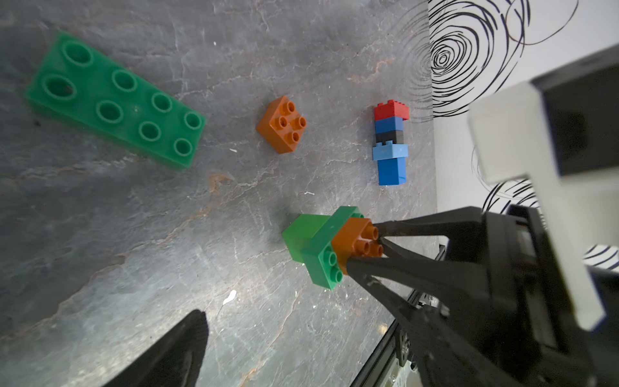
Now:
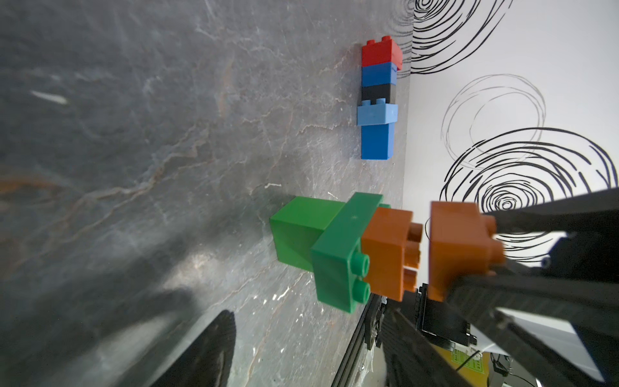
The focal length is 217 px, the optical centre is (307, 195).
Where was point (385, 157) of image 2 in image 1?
[397, 183]
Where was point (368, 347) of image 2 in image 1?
[400, 363]
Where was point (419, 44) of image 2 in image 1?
[440, 93]
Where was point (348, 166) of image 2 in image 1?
[366, 189]
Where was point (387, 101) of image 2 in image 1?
[394, 142]
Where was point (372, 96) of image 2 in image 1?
[383, 139]
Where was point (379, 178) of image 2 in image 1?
[401, 203]
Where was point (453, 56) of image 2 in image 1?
[474, 99]
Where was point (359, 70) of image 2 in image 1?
[373, 123]
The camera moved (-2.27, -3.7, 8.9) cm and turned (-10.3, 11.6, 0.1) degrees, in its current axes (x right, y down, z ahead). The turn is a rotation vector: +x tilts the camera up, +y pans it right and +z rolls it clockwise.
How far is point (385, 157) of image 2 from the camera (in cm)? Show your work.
Match in image 1: (397, 183)
Lens distortion: small
Without the rotation = (397, 183) rotated by (10.3, -11.6, -0.1) degrees = (350, 145)
Shift in x = 350 - 385 = -35 px
Pixels from centre = 350 - 307 = 43 px
Depth = (focal length · move right - pixels from centre · move ahead) / shift = (217 · (-2.27) - 43 · 8.9) / (-35) = (-492.59 - 382.7) / (-35) = -875.29 / (-35) = 25.0 cm
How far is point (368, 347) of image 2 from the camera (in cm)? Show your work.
Match in image 1: (400, 363)
Lens distortion: small, but non-square pixels can throw off triangulation
Depth ≈ 36.9 cm
